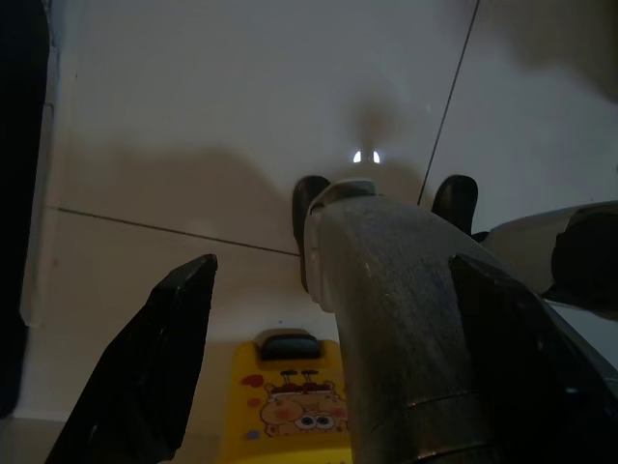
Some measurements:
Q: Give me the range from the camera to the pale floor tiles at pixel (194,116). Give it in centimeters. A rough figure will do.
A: 53 cm.
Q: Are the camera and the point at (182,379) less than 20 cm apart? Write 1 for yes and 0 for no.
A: 1
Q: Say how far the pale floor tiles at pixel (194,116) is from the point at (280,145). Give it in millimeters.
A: 124 mm.
